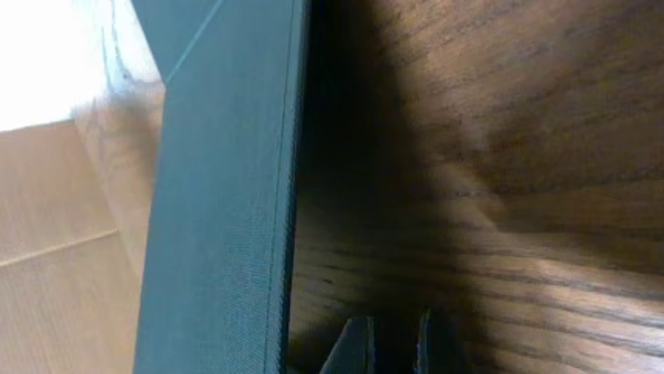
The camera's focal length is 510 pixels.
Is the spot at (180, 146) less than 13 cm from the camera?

no

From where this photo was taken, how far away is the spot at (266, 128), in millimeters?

Roughly 122 mm from the viewpoint.

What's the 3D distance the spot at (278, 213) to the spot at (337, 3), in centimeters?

roughly 5.4 cm

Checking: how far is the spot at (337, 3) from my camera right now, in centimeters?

I'd estimate 12.3 cm.

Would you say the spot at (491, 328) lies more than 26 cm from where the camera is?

no

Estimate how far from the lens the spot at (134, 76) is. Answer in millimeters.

Estimated at 356 mm.

